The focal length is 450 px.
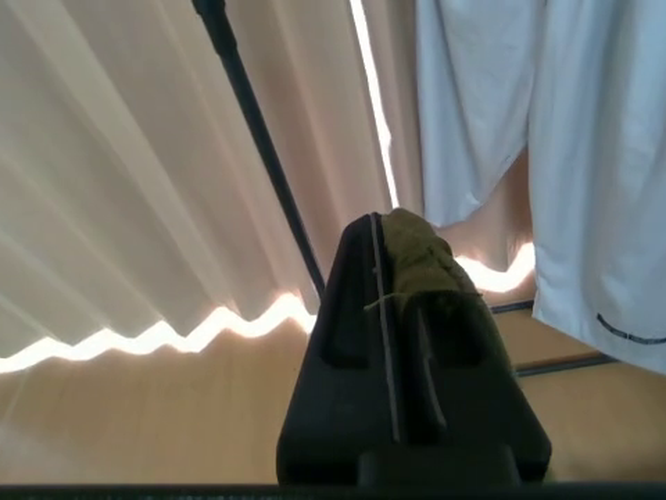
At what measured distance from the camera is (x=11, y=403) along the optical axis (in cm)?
124.4

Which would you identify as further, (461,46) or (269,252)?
(269,252)

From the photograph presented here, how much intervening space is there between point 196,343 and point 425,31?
3.100ft

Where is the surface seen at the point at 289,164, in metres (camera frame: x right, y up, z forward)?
(-0.081, 0.161, 0.855)

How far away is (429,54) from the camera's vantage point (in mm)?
639

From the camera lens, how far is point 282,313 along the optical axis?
1.181 metres

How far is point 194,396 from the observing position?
1.111 metres

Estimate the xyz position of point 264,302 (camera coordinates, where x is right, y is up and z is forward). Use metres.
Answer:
(-0.170, -0.129, 1.141)

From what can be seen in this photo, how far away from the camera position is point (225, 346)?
117.9 cm

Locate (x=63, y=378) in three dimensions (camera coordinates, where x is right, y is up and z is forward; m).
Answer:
(-0.733, -0.350, 1.253)

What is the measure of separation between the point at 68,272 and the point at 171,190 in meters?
0.390

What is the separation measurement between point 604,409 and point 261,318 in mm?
787

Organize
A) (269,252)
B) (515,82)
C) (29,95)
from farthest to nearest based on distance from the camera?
(269,252)
(29,95)
(515,82)

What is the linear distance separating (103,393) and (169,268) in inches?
16.40

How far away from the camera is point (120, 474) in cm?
103.1

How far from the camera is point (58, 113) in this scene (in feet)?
2.504

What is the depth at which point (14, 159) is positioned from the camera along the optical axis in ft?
2.615

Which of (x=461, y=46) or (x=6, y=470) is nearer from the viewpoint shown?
(x=461, y=46)

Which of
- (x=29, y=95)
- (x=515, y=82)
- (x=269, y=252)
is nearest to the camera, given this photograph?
(x=515, y=82)

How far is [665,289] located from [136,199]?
90.3 cm

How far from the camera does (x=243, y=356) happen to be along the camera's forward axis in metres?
1.145

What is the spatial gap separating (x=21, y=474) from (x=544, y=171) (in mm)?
1311
